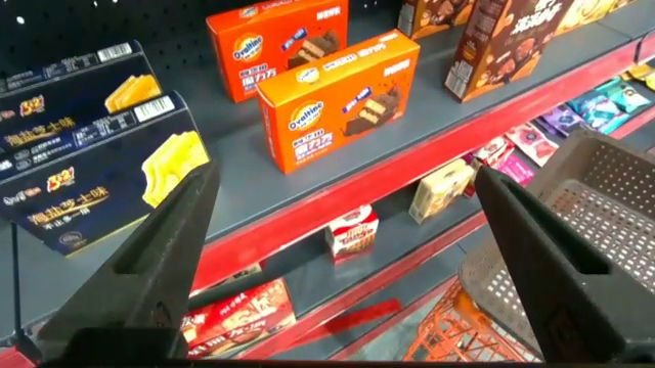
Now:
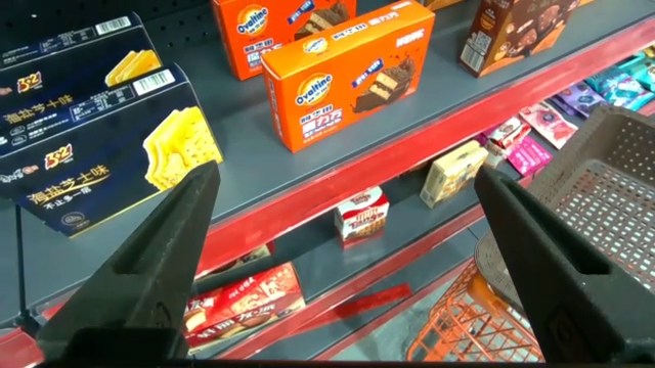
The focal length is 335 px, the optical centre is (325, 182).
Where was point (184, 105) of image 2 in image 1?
[183, 130]
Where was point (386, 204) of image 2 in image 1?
[375, 221]
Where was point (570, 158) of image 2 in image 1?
[549, 178]
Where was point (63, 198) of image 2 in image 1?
[63, 219]
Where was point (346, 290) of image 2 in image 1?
[337, 306]
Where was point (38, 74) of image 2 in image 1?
[41, 98]
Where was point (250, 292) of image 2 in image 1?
[241, 308]
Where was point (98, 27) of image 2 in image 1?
[100, 53]
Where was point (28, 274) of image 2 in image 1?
[23, 293]
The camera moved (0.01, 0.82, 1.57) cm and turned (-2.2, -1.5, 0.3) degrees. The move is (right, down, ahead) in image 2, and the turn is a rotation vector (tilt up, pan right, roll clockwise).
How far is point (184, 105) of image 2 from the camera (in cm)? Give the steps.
In image 1: (183, 130)
Lens distortion: small
Without the rotation = (183, 130) rotated by (2.2, 1.5, -0.3) degrees = (192, 118)
Parallax in y = 118 − 105 = 13 px
Pixels from centre = 118 − 182 = -64 px
Depth = (focal length × move down − pixels from centre × move ahead) ÷ parallax = (335 × 0.82 − (-64) × 1.57) ÷ 13 = (274.7 − (-100.48)) ÷ 13 = 375.18 ÷ 13 = 28.9 cm
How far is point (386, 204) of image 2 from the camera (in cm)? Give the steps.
In image 1: (375, 221)
Lens distortion: small
Without the rotation = (375, 221) rotated by (2.2, 1.5, -0.3) degrees = (384, 208)
Parallax in y = 208 − 204 = 4 px, too small to triangulate
Depth by eye ≈ 68.0 cm
